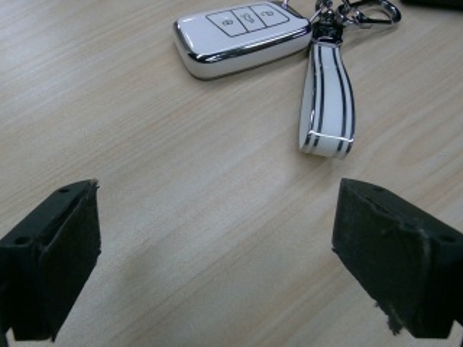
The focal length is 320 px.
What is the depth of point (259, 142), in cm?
14.2
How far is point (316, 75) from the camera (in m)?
0.14
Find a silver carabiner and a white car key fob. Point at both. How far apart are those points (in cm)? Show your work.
Silver carabiner: pixel (350, 18), depth ≈ 16.4 cm
White car key fob: pixel (232, 39), depth ≈ 15.0 cm
Gap in the image plane ≈ 6.7 cm
Depth gap = 16.4 − 15.0 = 1.4 cm
Total distance = √(gap in the image plane² + depth gap²) = √(6.7² + 1.4²) = 6.8 cm
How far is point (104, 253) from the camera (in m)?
0.12
